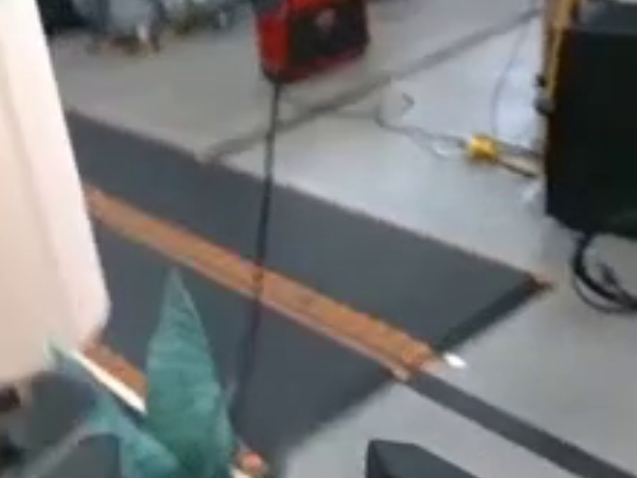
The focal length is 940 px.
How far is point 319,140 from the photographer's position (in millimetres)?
3475

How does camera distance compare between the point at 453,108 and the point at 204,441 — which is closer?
the point at 204,441

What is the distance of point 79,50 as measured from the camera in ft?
16.042

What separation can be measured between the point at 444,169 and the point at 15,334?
2.642 metres

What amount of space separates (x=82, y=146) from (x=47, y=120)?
318.6 cm

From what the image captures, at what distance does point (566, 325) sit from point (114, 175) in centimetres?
172.2

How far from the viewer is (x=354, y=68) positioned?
13.515ft

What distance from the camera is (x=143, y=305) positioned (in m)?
2.575

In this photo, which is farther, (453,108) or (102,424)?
(453,108)

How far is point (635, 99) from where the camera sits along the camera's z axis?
244.4 centimetres

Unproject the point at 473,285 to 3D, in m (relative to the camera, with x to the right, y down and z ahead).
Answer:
(0.386, 0.124, 2.528)

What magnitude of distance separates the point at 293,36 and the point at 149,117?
2.208ft

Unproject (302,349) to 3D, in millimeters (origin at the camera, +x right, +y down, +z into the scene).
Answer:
(-47, 272, 2337)

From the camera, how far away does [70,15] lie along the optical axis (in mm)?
4919

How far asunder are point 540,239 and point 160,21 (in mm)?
2690

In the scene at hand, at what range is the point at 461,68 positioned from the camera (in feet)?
12.979

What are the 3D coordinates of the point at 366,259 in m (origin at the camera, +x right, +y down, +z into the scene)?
(0.121, 0.060, 2.688)

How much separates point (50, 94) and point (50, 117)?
0.015 m

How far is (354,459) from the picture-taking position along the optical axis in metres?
1.963

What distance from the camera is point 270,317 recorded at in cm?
246.6
